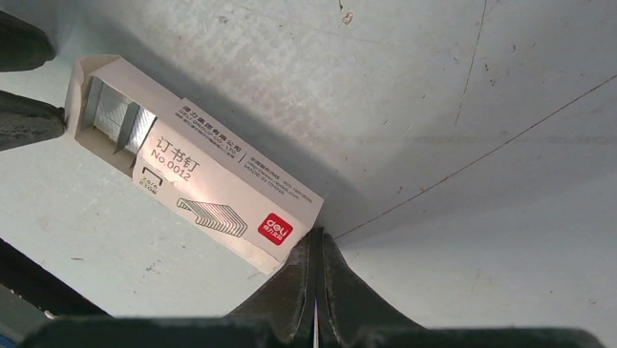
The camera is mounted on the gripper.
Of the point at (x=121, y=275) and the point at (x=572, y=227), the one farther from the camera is the point at (x=121, y=275).
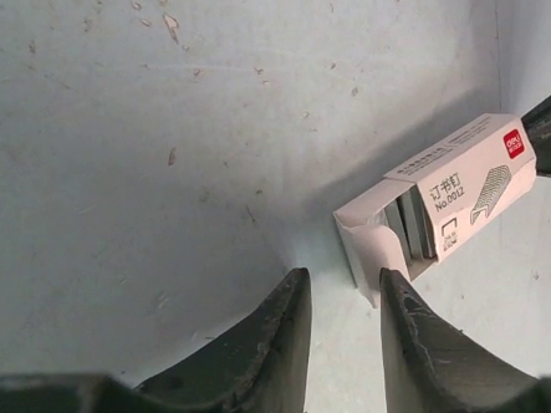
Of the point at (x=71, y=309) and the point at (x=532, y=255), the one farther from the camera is the point at (x=532, y=255).
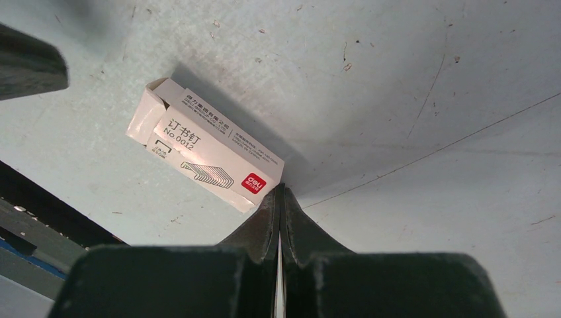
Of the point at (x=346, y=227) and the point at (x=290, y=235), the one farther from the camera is the point at (x=346, y=227).
